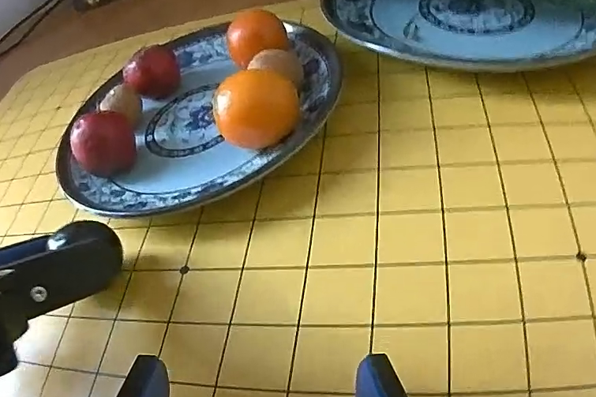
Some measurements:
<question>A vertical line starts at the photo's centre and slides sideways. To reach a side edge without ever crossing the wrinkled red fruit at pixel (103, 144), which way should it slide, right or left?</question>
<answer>Right</answer>
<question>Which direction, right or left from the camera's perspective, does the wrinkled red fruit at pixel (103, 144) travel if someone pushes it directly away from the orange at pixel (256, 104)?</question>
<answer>Left</answer>
